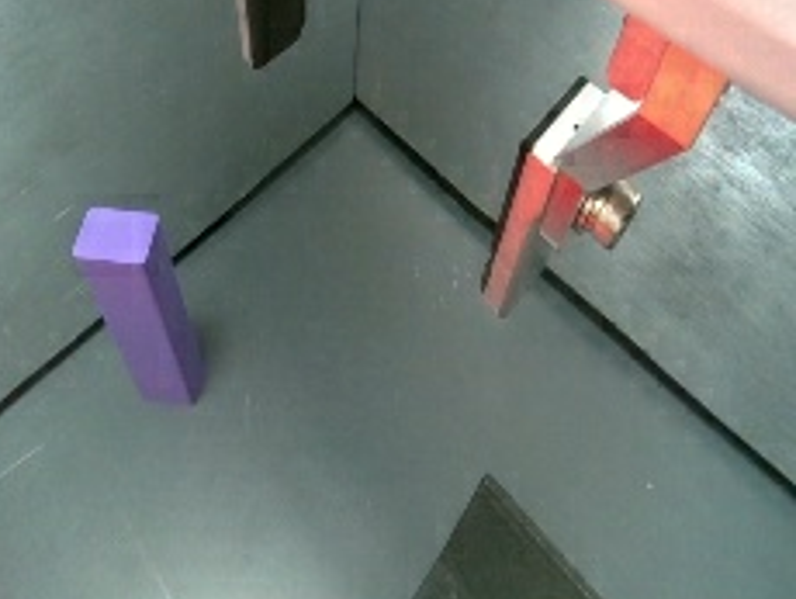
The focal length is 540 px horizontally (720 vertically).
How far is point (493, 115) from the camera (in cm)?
35.3
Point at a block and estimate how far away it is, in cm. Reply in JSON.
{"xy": [122, 257], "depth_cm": 22.5}
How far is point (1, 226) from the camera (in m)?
0.29
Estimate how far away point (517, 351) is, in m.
0.32
